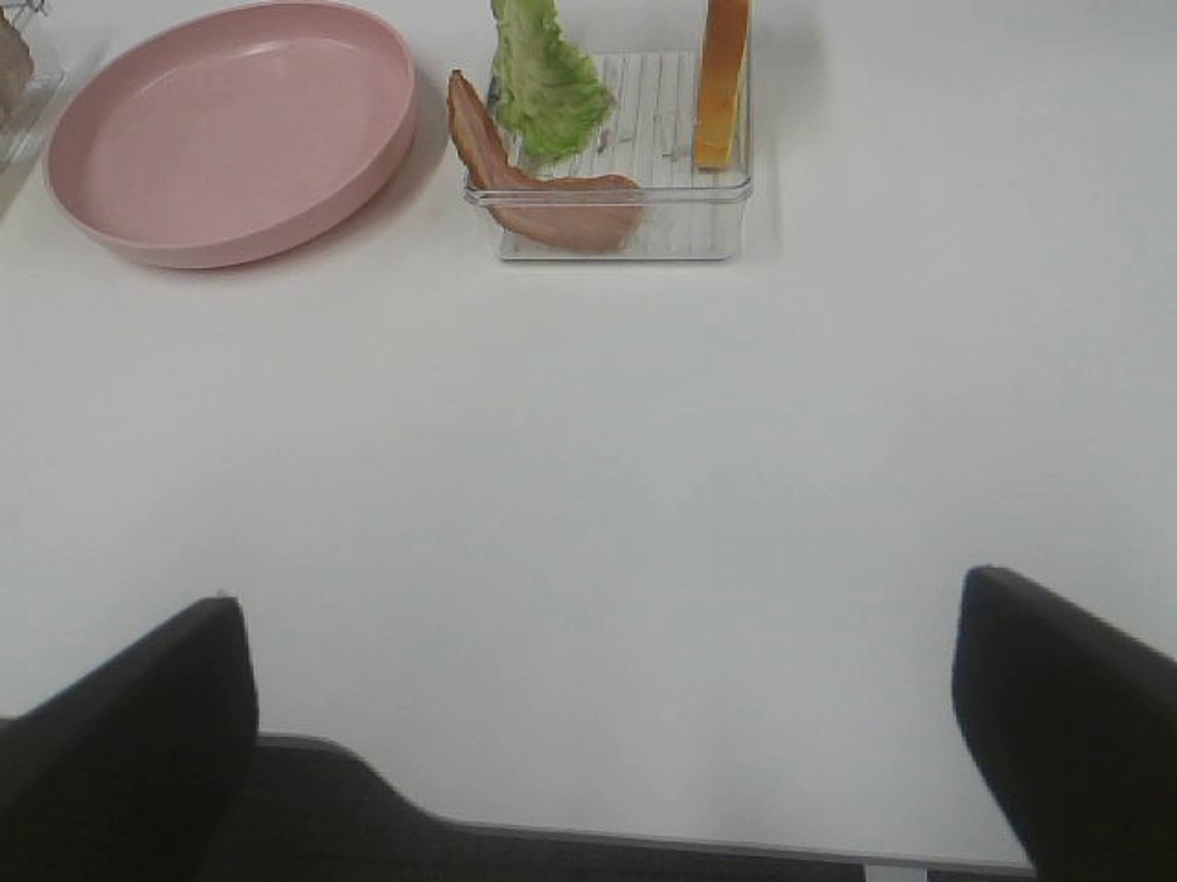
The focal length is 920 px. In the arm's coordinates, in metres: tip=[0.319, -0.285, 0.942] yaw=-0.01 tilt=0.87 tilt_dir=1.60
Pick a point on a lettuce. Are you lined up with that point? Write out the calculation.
Lettuce: pixel (543, 83)
Spot straight below the gripper: (601, 815)
Gap right in the picture ≈ -0.026 m
Gap up in the picture ≈ 0.343 m
Picture right, in the arm's axes = (cos(yaw), sin(yaw)) = (cos(-0.01), sin(-0.01)) = (1.000, -0.010)
Picture up, in the arm's axes = (-sin(yaw), cos(yaw)) = (0.010, 1.000)
Move = gap right · picture right + gap up · picture up = -0.026 · (1.000, -0.010) + 0.343 · (0.010, 1.000) = (-0.023, 0.343) m
Goal = tip + move = (0.319, -0.285) + (-0.023, 0.343) = (0.296, 0.058) m
Length of the move = √((-0.023)² + 0.343²) = 0.344 m
Lined up (within 0.02 m)? 0.344 ≥ 0.02, so no
